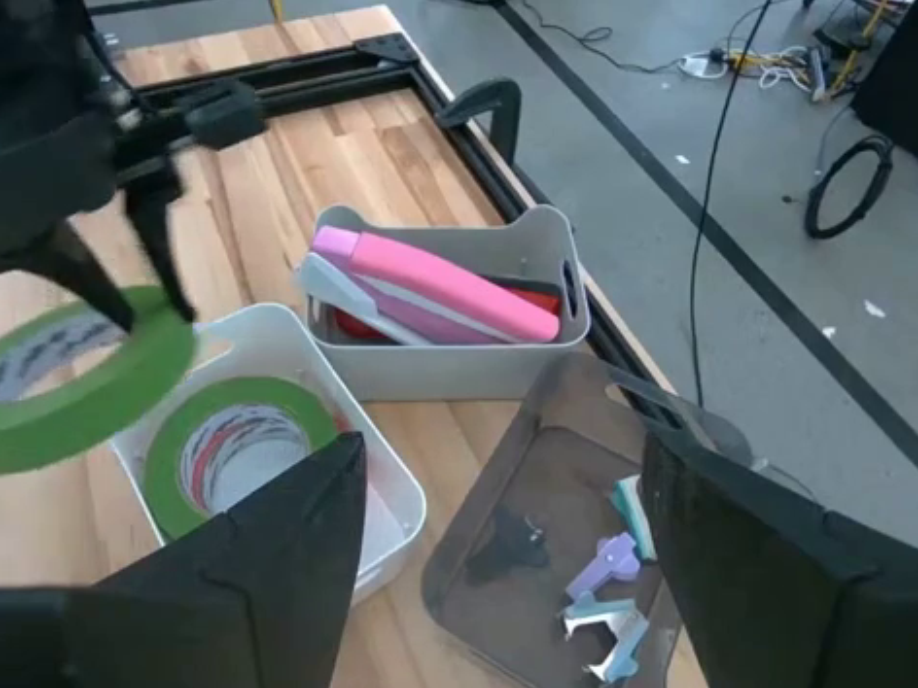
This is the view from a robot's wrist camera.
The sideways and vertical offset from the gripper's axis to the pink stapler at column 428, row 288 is 0.027 m to the left and 0.054 m down.
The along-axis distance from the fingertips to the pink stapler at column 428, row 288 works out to 0.311 m.
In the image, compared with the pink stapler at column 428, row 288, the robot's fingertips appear lower.
